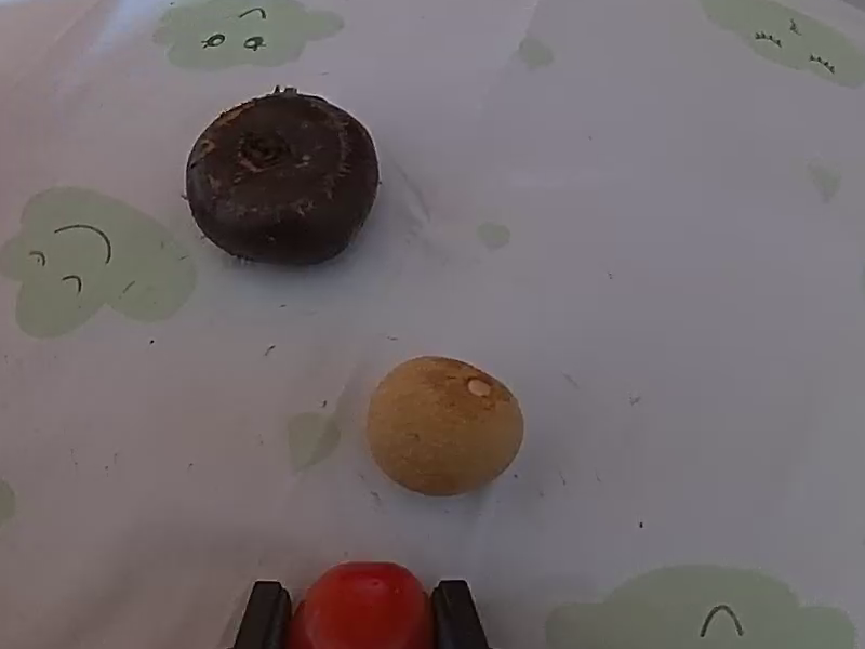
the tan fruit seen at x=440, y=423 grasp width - 2.8 cm
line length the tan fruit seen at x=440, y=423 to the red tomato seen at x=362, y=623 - 3.7 cm
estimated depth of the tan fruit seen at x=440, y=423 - 11.5 cm
